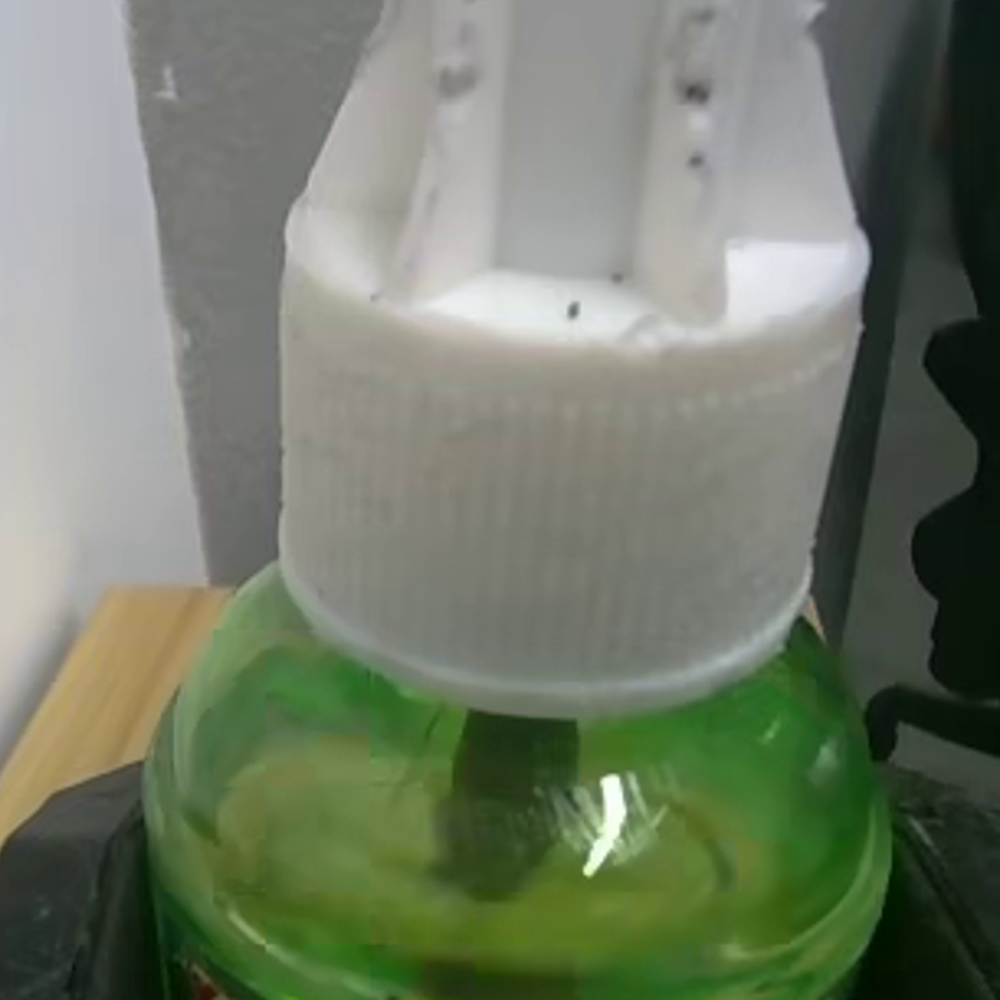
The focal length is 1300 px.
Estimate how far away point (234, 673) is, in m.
0.071
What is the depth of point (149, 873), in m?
0.076
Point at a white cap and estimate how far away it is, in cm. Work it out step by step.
Location: (578, 270)
Endpoints: (286, 306), (857, 306)
Apparent span = 857 - 286 = 571 px
Actual span ~ 2.6 cm
Depth = focal length * actual span / apparent span = 1300 * 2.6 / 571 = 5.9 cm
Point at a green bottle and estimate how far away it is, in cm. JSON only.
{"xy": [519, 814], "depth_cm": 6.3}
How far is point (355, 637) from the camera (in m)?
0.063
